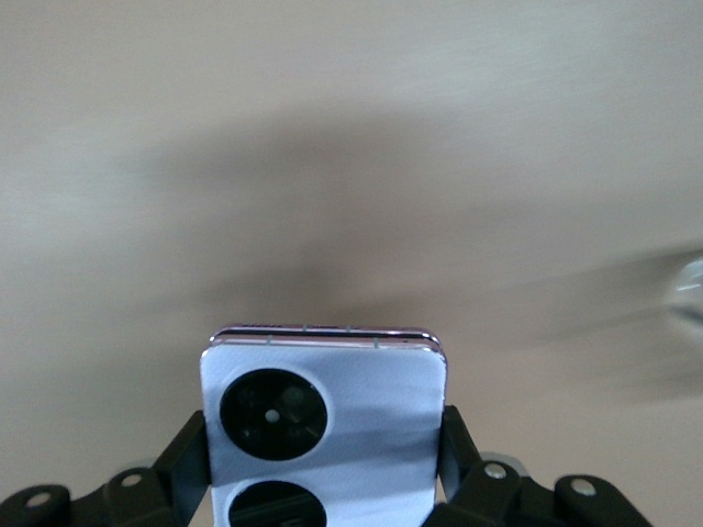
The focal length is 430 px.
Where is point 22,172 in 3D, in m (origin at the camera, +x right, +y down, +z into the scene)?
(-0.198, -0.055, 0.252)

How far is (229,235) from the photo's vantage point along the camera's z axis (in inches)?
9.92

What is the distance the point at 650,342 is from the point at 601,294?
0.044 m

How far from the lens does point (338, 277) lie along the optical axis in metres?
0.254

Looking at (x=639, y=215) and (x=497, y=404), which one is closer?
(x=639, y=215)

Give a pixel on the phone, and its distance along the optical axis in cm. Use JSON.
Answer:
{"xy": [324, 426], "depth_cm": 13.4}

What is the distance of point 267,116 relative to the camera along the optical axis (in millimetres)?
228

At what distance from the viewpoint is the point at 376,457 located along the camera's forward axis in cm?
13.9

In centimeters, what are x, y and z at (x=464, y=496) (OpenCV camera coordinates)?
(2.5, 5.3, 9.7)

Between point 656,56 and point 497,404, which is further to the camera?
point 497,404

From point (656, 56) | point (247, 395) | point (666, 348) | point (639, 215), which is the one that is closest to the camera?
point (247, 395)

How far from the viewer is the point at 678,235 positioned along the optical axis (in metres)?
0.228

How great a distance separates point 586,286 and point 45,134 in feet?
1.058

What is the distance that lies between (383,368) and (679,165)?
19.7cm

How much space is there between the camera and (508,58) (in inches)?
8.20

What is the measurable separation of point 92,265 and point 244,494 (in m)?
0.198

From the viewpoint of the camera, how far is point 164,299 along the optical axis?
27.0 centimetres

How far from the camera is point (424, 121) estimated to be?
0.726 ft
